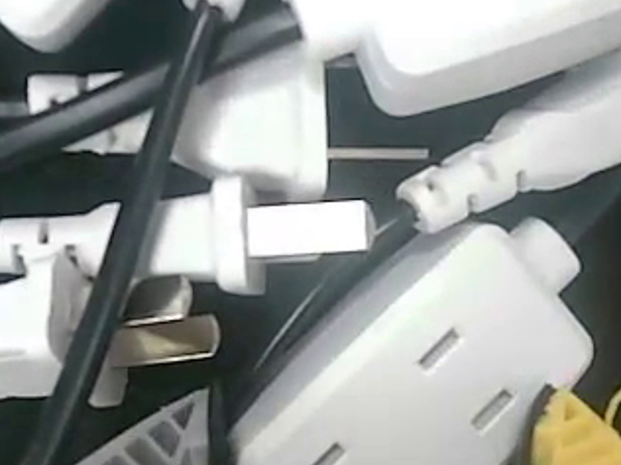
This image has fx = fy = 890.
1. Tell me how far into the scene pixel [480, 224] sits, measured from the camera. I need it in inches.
Maybe 4.5 inches.
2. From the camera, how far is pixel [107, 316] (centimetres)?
It's about 10.6 centimetres away.
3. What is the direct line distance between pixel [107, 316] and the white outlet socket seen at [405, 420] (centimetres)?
I get 4.0 centimetres.
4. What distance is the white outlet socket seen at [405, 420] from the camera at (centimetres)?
I'd say 11.3 centimetres.
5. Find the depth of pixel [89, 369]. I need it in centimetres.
Estimated at 10.5 centimetres.
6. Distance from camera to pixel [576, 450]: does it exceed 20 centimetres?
Nope
